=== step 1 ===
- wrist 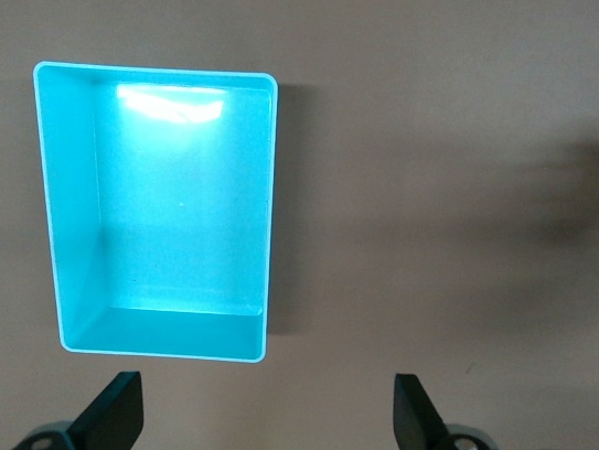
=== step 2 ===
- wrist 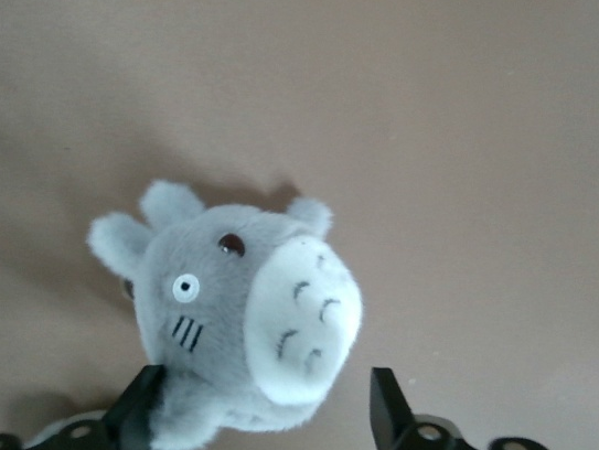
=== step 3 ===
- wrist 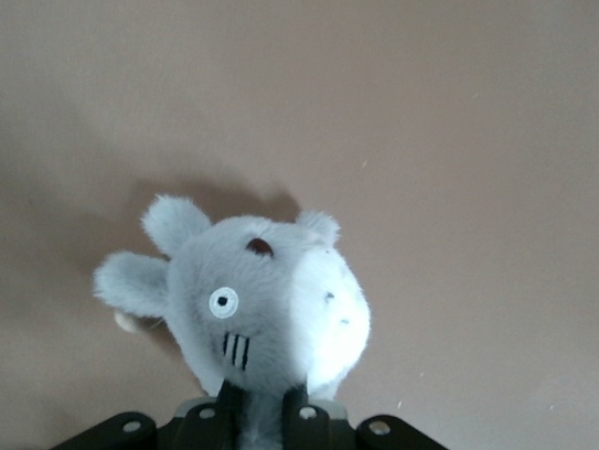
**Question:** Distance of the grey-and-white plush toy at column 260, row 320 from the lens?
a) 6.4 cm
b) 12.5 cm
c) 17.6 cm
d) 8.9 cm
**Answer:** b) 12.5 cm

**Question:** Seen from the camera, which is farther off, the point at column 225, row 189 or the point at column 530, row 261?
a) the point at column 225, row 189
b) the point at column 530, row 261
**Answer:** b) the point at column 530, row 261

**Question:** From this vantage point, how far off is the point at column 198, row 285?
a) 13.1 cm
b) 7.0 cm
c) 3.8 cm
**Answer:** a) 13.1 cm

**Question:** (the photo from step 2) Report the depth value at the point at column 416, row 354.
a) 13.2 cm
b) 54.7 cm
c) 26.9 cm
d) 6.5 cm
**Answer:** c) 26.9 cm

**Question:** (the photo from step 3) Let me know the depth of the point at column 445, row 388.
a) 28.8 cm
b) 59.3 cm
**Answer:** a) 28.8 cm

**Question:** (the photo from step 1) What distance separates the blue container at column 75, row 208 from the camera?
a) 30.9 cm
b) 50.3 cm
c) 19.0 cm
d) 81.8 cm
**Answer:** b) 50.3 cm

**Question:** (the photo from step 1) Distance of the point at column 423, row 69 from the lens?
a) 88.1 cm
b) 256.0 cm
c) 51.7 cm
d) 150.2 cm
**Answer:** c) 51.7 cm

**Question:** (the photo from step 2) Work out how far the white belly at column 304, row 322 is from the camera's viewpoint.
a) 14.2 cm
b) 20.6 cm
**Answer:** a) 14.2 cm

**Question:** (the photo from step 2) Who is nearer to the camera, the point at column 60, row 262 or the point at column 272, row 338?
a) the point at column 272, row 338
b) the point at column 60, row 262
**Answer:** a) the point at column 272, row 338

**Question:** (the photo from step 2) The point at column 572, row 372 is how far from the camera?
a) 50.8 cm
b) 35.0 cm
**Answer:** b) 35.0 cm

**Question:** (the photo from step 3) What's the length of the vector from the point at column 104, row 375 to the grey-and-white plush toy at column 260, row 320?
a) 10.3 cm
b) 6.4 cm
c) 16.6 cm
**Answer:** a) 10.3 cm

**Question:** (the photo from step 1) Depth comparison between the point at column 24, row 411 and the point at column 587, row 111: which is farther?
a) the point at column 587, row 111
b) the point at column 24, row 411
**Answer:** b) the point at column 24, row 411

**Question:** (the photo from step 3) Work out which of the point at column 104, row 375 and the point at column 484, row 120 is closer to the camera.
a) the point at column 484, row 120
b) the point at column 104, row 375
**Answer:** b) the point at column 104, row 375

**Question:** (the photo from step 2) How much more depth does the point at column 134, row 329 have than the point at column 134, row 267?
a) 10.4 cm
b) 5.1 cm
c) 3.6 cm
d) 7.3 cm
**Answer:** c) 3.6 cm

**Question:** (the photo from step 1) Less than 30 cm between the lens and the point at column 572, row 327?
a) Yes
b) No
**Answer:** b) No

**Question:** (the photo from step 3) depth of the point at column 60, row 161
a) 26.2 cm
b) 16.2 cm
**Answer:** b) 16.2 cm

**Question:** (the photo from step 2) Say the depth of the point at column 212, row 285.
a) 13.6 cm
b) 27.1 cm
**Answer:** a) 13.6 cm

